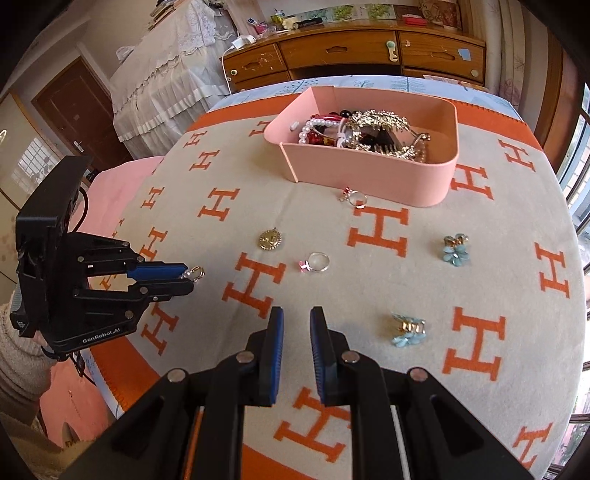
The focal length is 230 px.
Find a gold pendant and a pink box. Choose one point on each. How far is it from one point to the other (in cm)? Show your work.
Gold pendant: at (269, 240), depth: about 18.9 cm
Pink box: at (400, 180), depth: about 14.8 cm
Difference across the image: about 10.9 cm
Depth difference = 18.9 - 14.8 = 4.1 cm
Total distance = sqrt(difference across the image^2 + depth difference^2) = sqrt(10.9^2 + 4.1^2) = 11.6 cm
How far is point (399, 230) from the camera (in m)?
0.159
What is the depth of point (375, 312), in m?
0.137
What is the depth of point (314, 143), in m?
0.210
